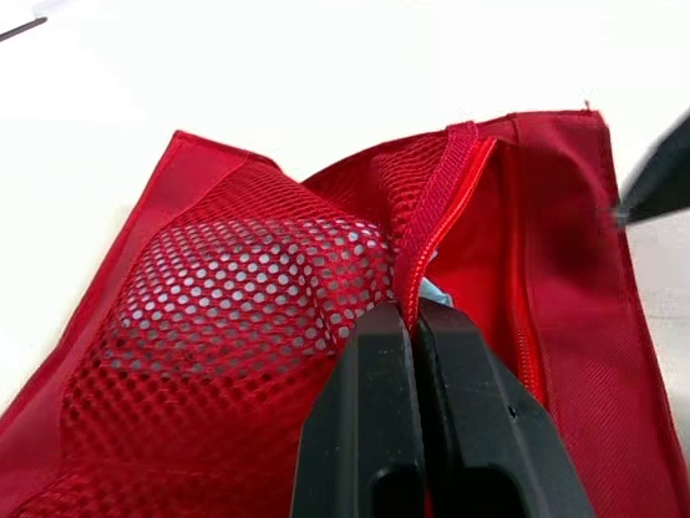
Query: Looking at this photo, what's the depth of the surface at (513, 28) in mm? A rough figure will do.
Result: 369
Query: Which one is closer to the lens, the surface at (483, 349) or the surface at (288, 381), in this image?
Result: surface at (483, 349)
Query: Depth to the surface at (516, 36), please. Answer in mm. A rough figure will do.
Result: 354
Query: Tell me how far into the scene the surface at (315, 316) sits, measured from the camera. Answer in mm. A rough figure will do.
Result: 107
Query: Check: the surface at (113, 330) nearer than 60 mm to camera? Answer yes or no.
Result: No
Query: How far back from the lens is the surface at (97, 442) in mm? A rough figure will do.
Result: 106
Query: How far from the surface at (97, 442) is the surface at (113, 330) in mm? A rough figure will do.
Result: 26
